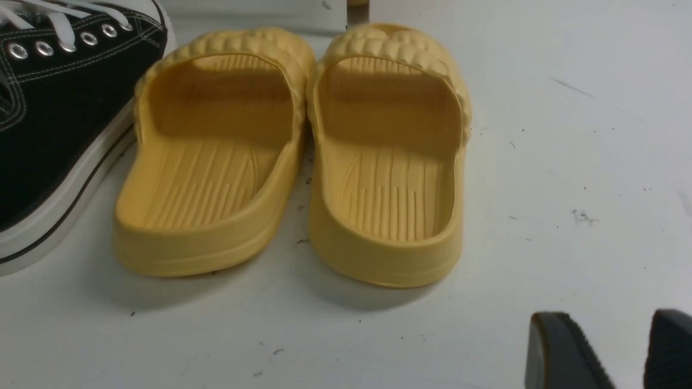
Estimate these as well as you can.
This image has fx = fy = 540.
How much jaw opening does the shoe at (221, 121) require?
approximately 9.3 cm
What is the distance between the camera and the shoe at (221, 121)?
approximately 34.0 cm
